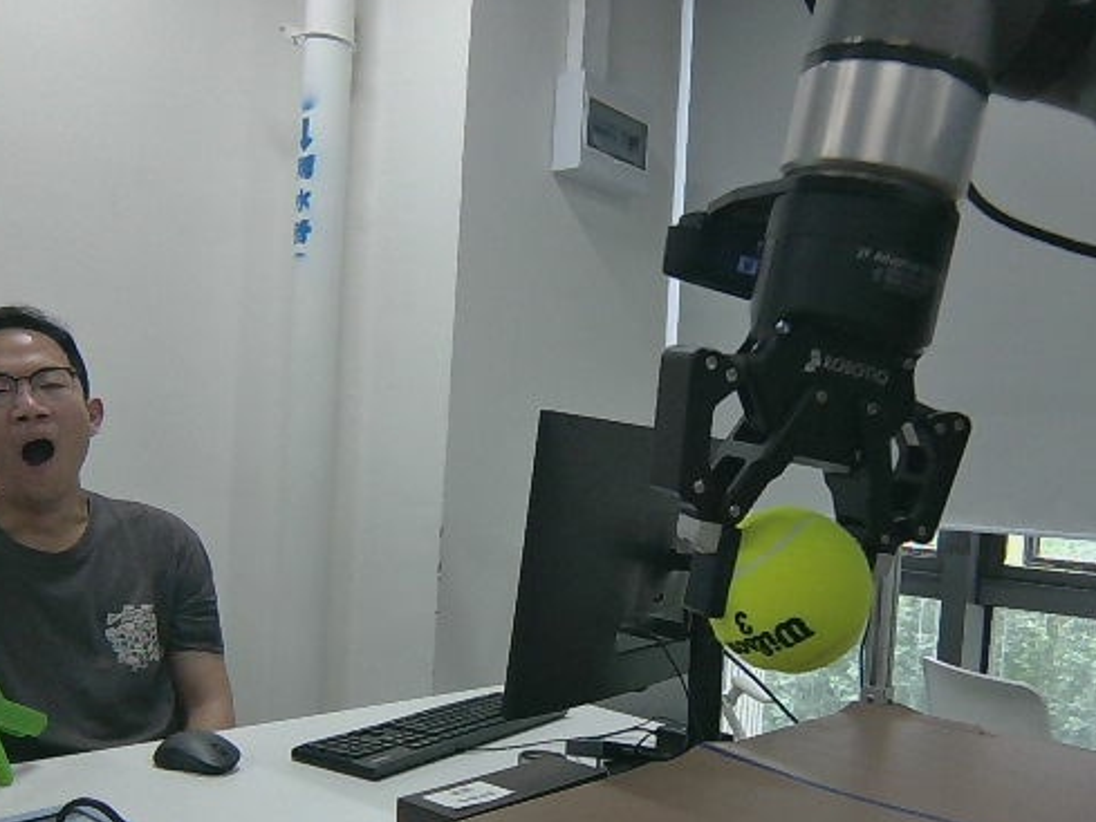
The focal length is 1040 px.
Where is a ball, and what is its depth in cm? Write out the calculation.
Pixel: (801, 592)
Edges: (774, 669), (822, 515)
Apparent size = √((822 − 774)² + (669 − 515)²) = 161 px
Actual size ≈ 6.4 cm
Distance from the camera = focal length × actual size ÷ apparent size = 1040 × 6.4 ÷ 161 = 41.3 cm
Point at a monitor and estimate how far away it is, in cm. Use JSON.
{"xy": [601, 630], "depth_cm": 118.3}
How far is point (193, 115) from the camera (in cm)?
257.7
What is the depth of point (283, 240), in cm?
275.5
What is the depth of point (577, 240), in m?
2.727
